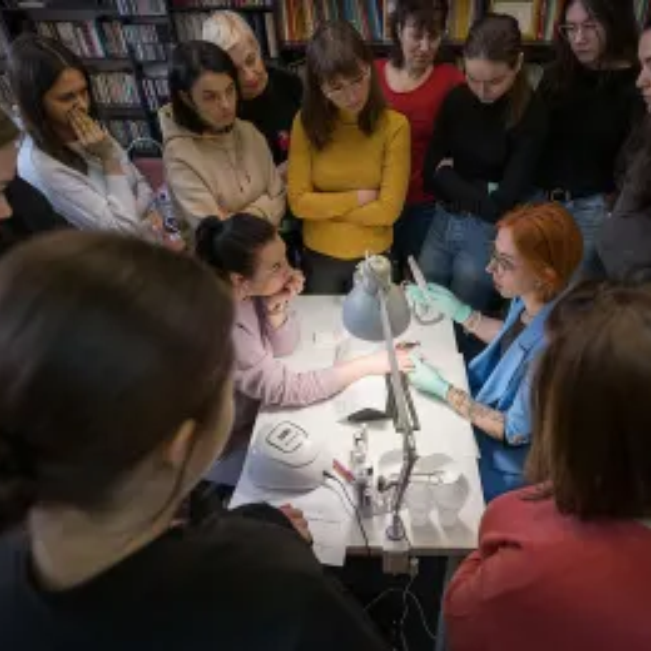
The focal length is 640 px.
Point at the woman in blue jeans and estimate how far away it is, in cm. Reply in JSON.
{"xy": [479, 158], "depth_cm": 197.6}
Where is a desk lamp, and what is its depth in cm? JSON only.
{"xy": [386, 324], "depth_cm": 117.7}
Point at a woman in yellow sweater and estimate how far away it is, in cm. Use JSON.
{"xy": [344, 158], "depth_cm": 192.9}
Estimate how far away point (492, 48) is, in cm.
177.0
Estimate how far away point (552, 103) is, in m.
1.969
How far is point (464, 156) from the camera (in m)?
2.001
